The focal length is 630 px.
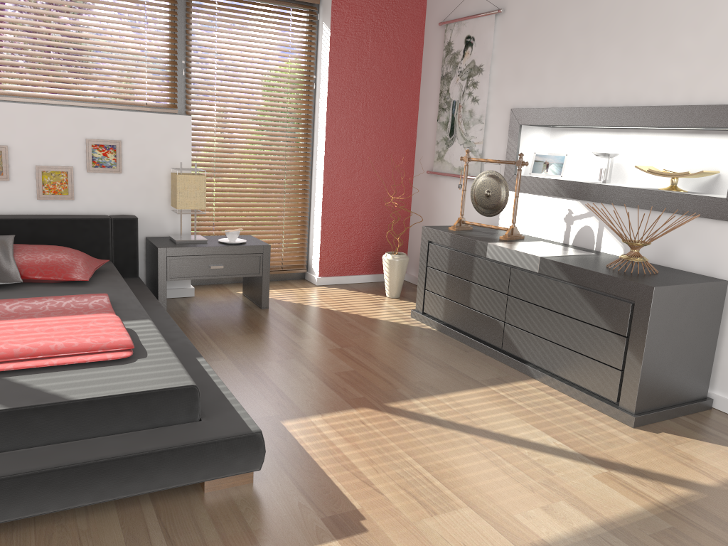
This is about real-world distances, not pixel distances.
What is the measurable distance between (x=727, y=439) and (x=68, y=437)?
2.50 metres

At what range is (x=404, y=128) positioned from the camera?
4.95 metres

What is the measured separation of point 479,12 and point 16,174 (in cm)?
311

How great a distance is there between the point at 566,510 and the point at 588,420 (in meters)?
0.77

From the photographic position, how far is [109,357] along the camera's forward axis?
2.18 metres

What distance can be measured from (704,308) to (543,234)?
1229mm

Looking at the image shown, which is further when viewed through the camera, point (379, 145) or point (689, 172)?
point (379, 145)

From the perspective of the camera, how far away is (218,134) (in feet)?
14.6

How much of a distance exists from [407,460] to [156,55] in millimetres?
3213

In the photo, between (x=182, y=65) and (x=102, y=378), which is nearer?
(x=102, y=378)

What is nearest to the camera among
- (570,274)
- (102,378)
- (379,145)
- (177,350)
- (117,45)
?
(102,378)

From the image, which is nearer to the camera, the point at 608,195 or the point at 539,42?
the point at 608,195

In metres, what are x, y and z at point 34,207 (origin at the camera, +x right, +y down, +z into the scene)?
(-1.96, -0.39, 3.75)

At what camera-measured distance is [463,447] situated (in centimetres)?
239

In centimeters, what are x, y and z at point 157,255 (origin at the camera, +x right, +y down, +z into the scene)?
(-122, -10, 373)

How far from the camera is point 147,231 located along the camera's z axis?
4085 mm

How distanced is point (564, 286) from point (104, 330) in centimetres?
202

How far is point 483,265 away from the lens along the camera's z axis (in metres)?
3.49

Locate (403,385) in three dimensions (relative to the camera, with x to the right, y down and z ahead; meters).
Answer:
(0.19, 0.53, 2.96)

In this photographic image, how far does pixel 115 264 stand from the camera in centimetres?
386

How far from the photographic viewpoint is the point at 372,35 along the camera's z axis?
466 cm

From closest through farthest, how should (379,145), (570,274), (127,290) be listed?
(570,274) < (127,290) < (379,145)

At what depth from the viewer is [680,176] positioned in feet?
10.2
